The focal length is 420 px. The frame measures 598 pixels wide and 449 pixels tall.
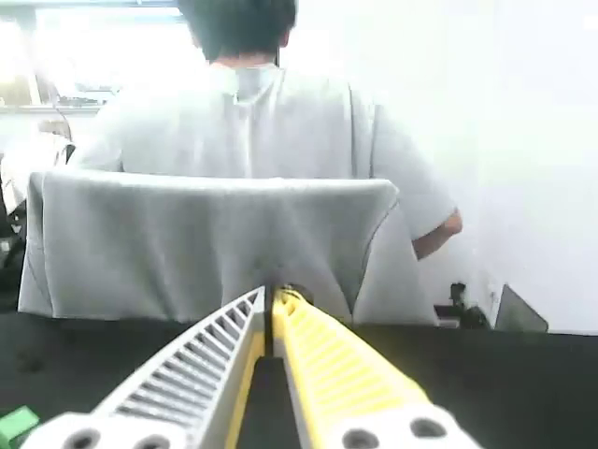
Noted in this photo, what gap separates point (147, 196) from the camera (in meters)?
0.526

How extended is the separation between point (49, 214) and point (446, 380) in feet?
1.725

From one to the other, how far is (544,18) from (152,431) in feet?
6.085

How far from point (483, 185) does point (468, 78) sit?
51.3 centimetres

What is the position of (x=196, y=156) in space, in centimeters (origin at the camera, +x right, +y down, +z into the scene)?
(-14.0, -9.5, 64.4)

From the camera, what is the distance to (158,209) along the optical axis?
1.741 ft

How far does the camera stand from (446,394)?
0.471 meters

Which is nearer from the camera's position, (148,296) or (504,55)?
(148,296)

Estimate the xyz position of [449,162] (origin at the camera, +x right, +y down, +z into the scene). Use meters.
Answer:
(0.798, -0.282, 2.114)

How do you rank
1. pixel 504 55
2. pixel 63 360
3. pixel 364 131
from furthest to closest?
pixel 504 55, pixel 364 131, pixel 63 360

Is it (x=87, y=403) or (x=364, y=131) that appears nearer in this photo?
(x=87, y=403)

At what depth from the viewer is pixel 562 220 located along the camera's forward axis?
1628 mm

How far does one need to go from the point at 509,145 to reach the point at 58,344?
1845 millimetres

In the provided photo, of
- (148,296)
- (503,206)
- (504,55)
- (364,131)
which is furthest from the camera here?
(503,206)

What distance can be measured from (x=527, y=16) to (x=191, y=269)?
5.417 feet

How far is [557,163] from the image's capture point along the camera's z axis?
1.594m

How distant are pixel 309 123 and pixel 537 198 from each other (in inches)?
57.67

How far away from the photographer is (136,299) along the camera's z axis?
58.7cm

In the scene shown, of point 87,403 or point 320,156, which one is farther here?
point 320,156

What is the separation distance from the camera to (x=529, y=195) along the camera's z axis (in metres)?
1.778

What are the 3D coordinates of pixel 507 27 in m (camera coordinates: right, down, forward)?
(0.868, -0.759, 1.691)

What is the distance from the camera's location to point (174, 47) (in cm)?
299.6

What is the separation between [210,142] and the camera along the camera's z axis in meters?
0.647
